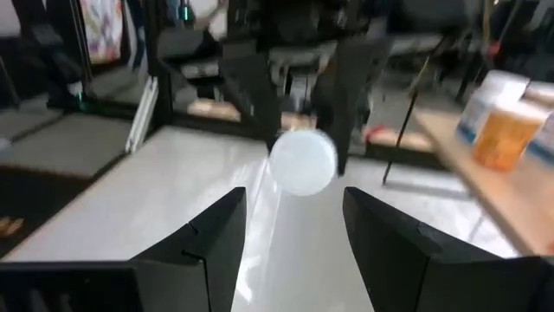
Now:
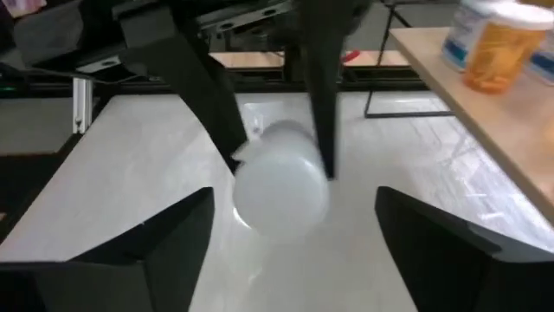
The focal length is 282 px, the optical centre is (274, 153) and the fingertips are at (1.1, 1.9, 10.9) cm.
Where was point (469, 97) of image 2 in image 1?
[477, 170]
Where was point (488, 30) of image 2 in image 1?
[492, 119]
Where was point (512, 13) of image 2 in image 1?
[510, 108]
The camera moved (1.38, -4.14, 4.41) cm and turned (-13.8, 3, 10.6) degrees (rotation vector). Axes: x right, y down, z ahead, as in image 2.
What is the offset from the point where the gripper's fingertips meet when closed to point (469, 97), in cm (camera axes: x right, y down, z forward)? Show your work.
In image 1: (477, 170)
Lens distortion: small
Corrected for the turn = (477, 170) rotated by (13.8, -3, -10.6) degrees = (454, 66)
Shift in y = 66 - 97 = -31 px
Pixels from centre = 66 - 153 = -87 px
Depth = (focal length × move down - pixels from centre × move ahead) / shift = (282 × (-4.14) - (-87) × 4.41) / (-31) = (-1167.48 - (-383.67)) / (-31) = -783.81 / (-31) = 25.3 cm
Right of the camera ≈ 17.7 cm
Down from the camera ≈ -5.1 cm
Offset = (right, down, depth) - fingertips = (17.7, -5.1, 25.3) - (1.1, 1.9, 10.9) = (16.6, -7.0, 14.4) cm
Would closing now pinch that exact spot? no
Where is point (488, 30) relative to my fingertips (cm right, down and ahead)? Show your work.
In image 1: (492, 119)
Lens distortion: small
Corrected for the turn = (492, 119) rotated by (13.8, -3, -10.6) degrees = (468, 9)
Shift in y = 9 - 30 = -21 px
Pixels from centre = 9 - 153 = -144 px
Depth = (focal length × move down - pixels from centre × move ahead) / shift = (282 × (-4.14) - (-144) × 4.41) / (-21) = (-1167.48 - (-635.04)) / (-21) = -532.44 / (-21) = 25.4 cm
Right of the camera ≈ 19.5 cm
Down from the camera ≈ -11.3 cm
Offset = (right, down, depth) - fingertips = (19.5, -11.3, 25.4) - (1.1, 1.9, 10.9) = (18.4, -13.2, 14.5) cm
Would closing now pinch that exact spot? no
